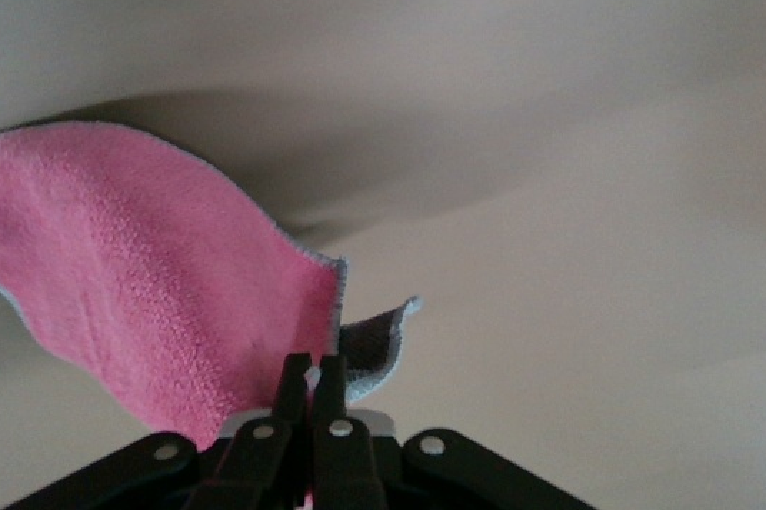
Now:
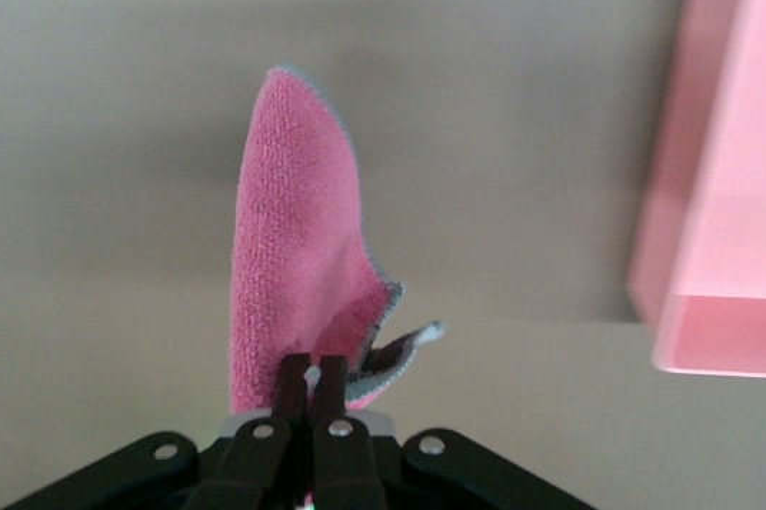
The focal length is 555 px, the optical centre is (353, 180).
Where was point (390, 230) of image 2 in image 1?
[481, 340]
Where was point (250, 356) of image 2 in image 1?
moved
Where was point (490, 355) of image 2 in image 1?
[646, 426]
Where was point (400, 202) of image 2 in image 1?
[491, 300]
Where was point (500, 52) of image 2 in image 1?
[646, 11]
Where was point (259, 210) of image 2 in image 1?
moved
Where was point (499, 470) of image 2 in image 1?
on the gripper
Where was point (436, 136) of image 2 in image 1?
[538, 190]
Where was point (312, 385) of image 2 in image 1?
on the gripper
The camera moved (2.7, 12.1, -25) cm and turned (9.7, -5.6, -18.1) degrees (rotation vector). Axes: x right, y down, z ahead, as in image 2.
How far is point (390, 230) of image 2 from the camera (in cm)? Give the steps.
Same point in image 1: (481, 340)
Lens distortion: small
Corrected for the turn = (481, 340) rotated by (-9.7, 5.6, 18.1) degrees = (473, 497)
Disparity in y = 497 − 230 = 267 px
Pixels from centre = 497 − 180 = 317 px
Depth = (focal length × move down − pixels from centre × move ahead) ÷ disparity = (555 × 12.1 − 317 × (-25)) ÷ 267 = (6715.5 − (-7925)) ÷ 267 = 14640.5 ÷ 267 = 54.8 cm
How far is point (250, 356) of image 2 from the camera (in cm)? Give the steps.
Same point in image 1: it moved, so can't triangulate
Depth by eye ≈ 15.8 cm
